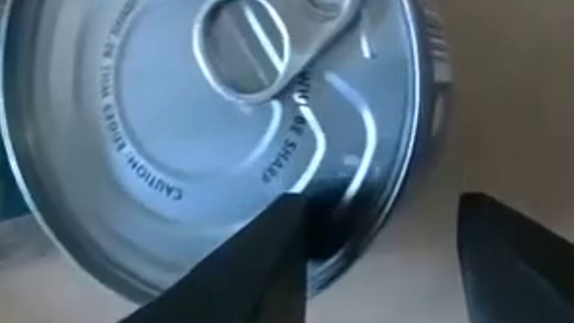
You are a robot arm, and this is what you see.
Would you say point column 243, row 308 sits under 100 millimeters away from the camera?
yes
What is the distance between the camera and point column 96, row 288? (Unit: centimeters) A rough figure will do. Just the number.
16
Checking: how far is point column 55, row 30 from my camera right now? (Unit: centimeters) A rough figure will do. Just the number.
11
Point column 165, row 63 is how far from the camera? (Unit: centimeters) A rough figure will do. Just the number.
11
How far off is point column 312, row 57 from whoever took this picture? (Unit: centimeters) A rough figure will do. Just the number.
10
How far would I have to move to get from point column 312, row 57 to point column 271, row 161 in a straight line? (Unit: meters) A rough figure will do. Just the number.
0.02
